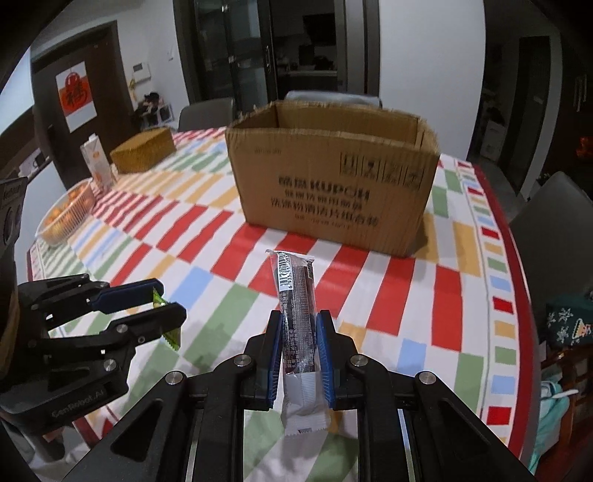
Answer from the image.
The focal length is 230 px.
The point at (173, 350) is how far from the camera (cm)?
Somewhere near 21.1cm.
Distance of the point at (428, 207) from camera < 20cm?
No
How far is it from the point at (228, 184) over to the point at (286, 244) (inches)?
Best guess: 8.5in.
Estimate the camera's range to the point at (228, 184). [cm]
Roughly 42.7cm.
